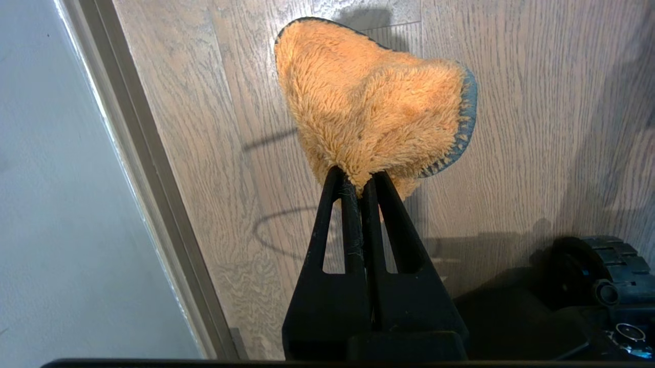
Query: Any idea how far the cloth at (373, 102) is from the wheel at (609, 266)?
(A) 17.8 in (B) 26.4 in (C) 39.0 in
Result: (A) 17.8 in
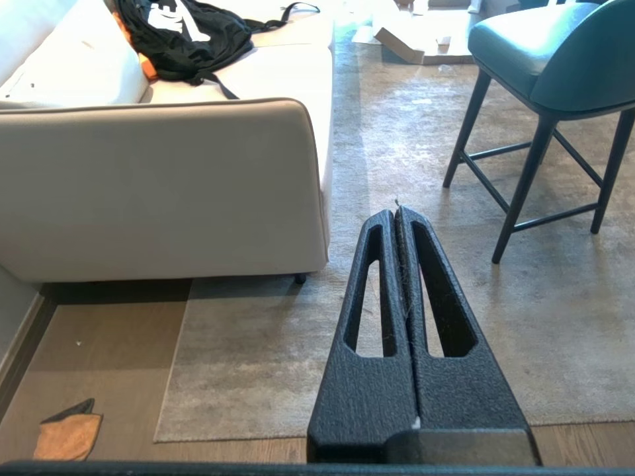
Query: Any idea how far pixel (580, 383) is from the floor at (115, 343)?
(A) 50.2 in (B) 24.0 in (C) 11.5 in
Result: (A) 50.2 in
